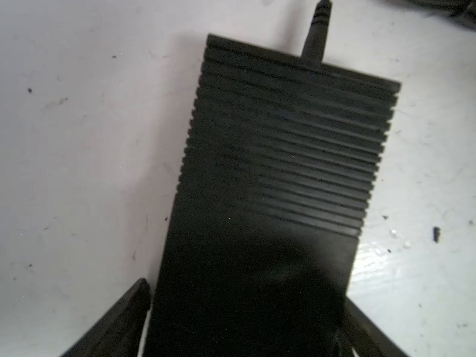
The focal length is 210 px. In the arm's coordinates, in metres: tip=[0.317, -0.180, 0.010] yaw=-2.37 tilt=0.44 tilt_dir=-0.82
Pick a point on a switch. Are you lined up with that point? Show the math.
Switch: pixel (272, 166)
Spot straight below the gripper: (230, 288)
Error right in the image ~ 0.013 m
Error up in the image ~ 0.053 m
Image right, in the arm's axes = (cos(yaw), sin(yaw)) = (cos(-2.37), sin(-2.37)) = (-0.717, -0.697)
Image up, in the arm's axes = (-sin(yaw), cos(yaw)) = (0.697, -0.717)
Move = error right * image right + error up * image up = 0.013 * (-0.717, -0.697) + 0.053 * (0.697, -0.717) = (0.028, -0.047) m
Goal = tip + move = (0.317, -0.180) + (0.028, -0.047) = (0.345, -0.227) m
Length of the move = sqrt(0.028**2 + (-0.047)**2) = 0.055 m
Lined up (within 0.02 m)? 0.055 >= 0.02, so no
